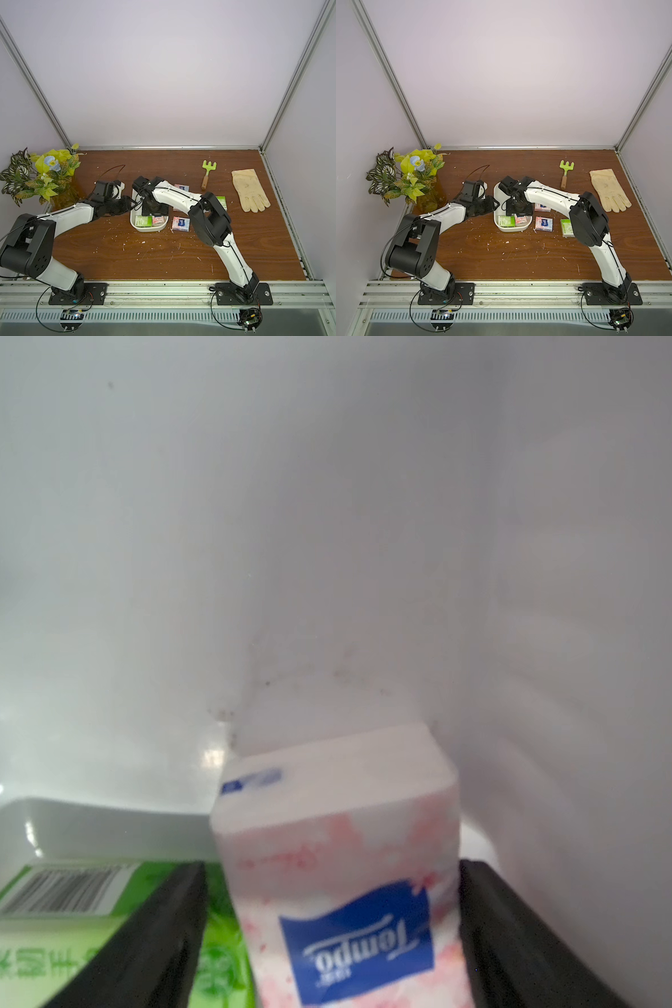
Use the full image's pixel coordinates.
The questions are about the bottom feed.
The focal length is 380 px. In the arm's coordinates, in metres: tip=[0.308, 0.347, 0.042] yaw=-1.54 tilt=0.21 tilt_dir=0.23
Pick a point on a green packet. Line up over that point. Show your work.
Green packet: at (47, 916)
Going straight down, the gripper lands at: (326, 890)
Offset right in the image ≈ -0.067 m
Offset up in the image ≈ -0.005 m
Image right, in the arm's axes = (cos(yaw), sin(yaw)) = (cos(-1.54), sin(-1.54)) = (0.031, -1.000)
Image up, in the arm's axes = (-sin(yaw), cos(yaw)) = (1.000, 0.031)
Move = offset right × image right + offset up × image up = -0.067 × (0.031, -1.000) + (-0.005) × (1.000, 0.031) = (-0.007, 0.067) m
New position = tip + move = (0.308, 0.347) + (-0.007, 0.067) = (0.301, 0.414) m
Distance to move = √((-0.007)² + 0.067²) = 0.067 m
Lined up before the move (within 0.02 m)? 0.067 ≥ 0.02, so no
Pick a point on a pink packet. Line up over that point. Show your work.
Pink packet: at (354, 939)
Going straight down, the gripper lands at: (326, 890)
Offset right in the image ≈ 0.006 m
Offset up in the image ≈ -0.003 m
Image right, in the arm's axes = (cos(yaw), sin(yaw)) = (cos(-1.54), sin(-1.54)) = (0.031, -1.000)
Image up, in the arm's axes = (-sin(yaw), cos(yaw)) = (1.000, 0.031)
Move = offset right × image right + offset up × image up = 0.006 × (0.031, -1.000) + (-0.003) × (1.000, 0.031) = (-0.003, -0.006) m
New position = tip + move = (0.308, 0.347) + (-0.003, -0.006) = (0.305, 0.341) m
Distance to move = √((-0.003)² + (-0.006)²) = 0.007 m
Lined up before the move (within 0.02 m)? 0.007 < 0.02, so yes
